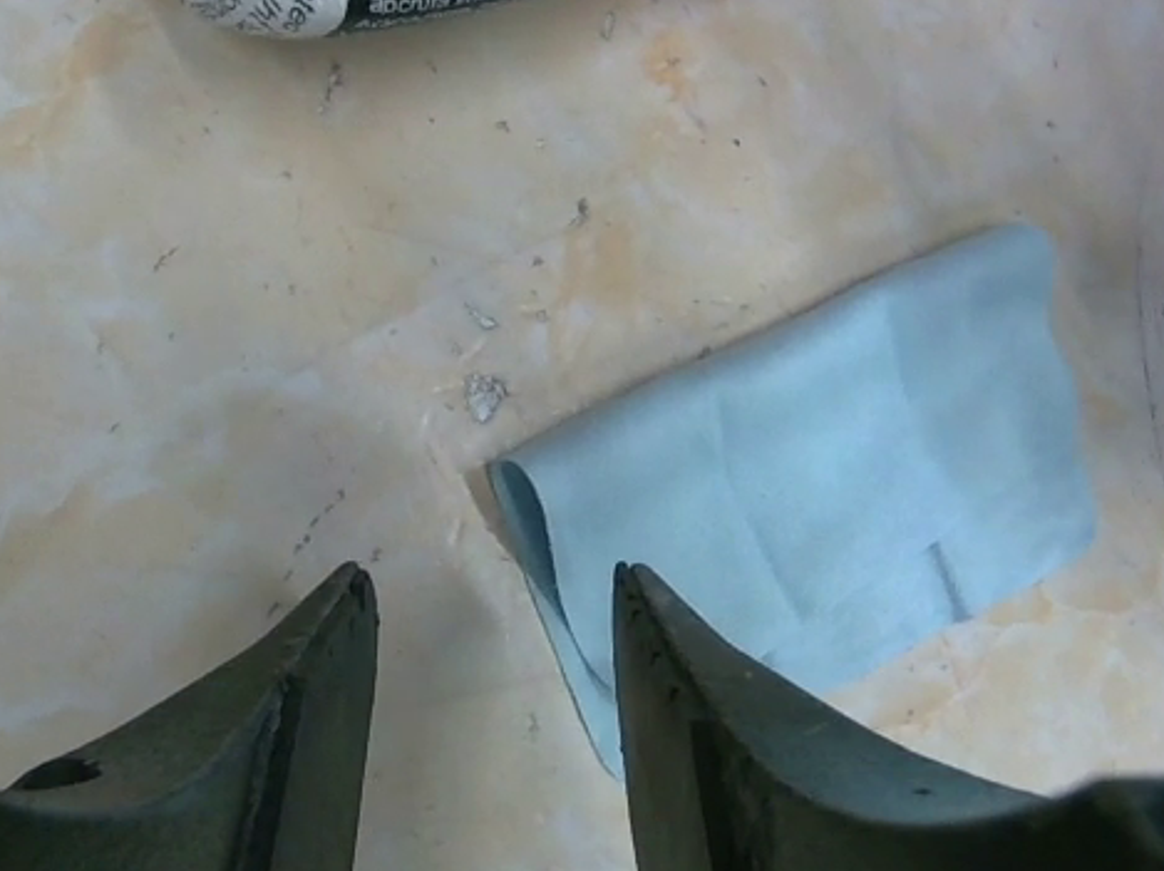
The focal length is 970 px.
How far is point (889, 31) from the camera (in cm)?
22.4
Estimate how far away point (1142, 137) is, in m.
0.244
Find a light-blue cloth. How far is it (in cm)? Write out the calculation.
Location: (855, 477)
Edges: (750, 338), (897, 653)
Span in pixels = sqrt((897 - 750)^2 + (653 - 338)^2) = 348 px
Actual span ≈ 7.2 cm
Distance from the camera = focal length * actual span / span in pixels = 970 * 7.2 / 348 = 20.1 cm
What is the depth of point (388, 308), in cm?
17.9
